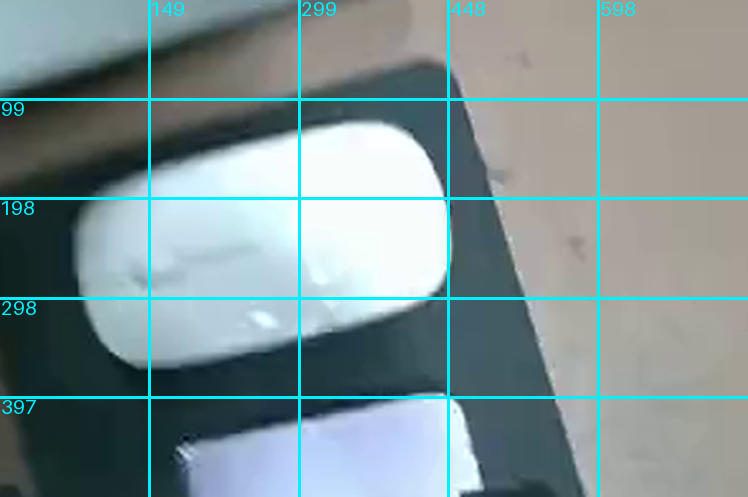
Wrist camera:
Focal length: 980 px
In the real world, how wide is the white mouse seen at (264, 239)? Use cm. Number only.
5.9
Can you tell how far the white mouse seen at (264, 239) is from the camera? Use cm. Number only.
28.5
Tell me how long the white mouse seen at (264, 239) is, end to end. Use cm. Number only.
11.2
